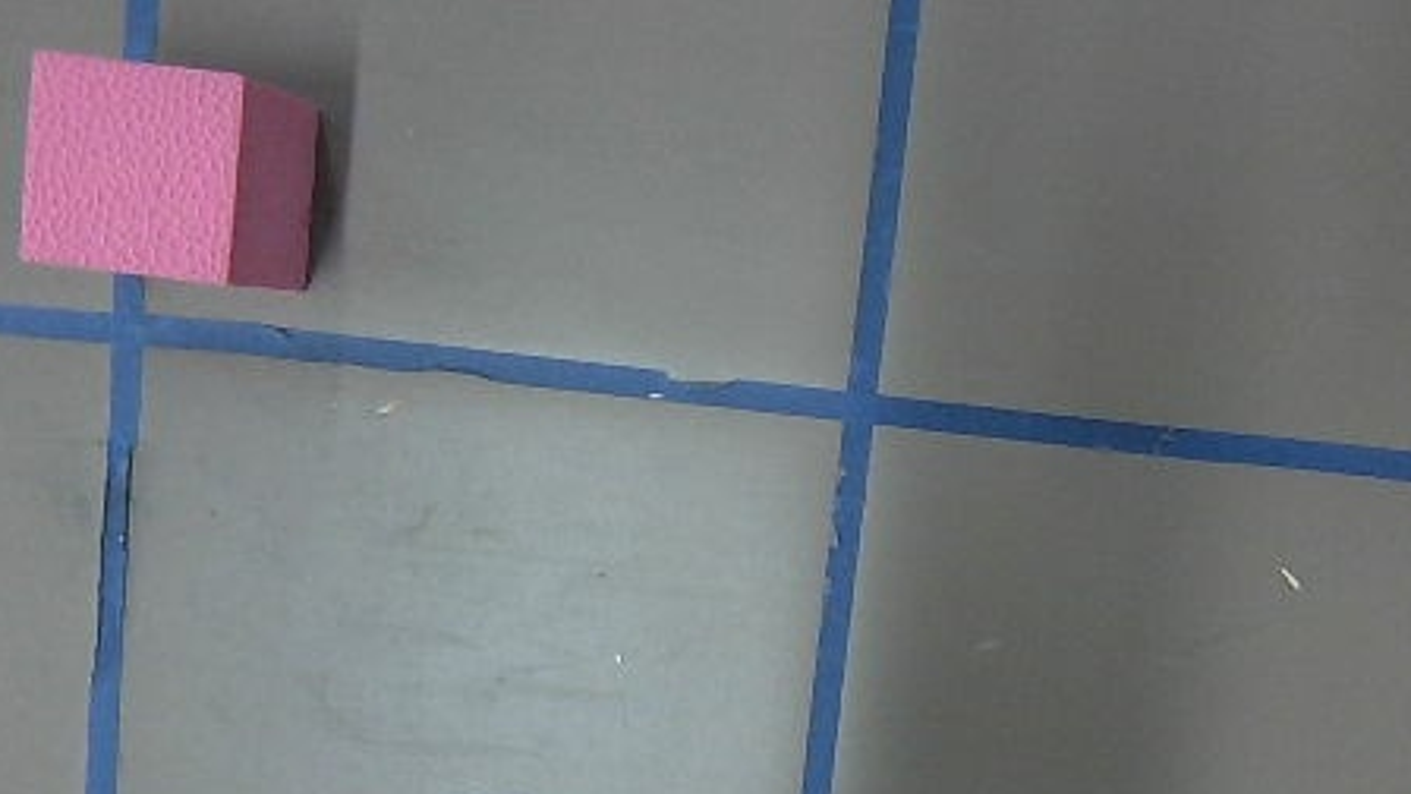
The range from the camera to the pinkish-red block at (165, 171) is 40.4 centimeters.
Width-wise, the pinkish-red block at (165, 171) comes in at 5.8 centimeters.
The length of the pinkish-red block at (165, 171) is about 8.1 centimeters.
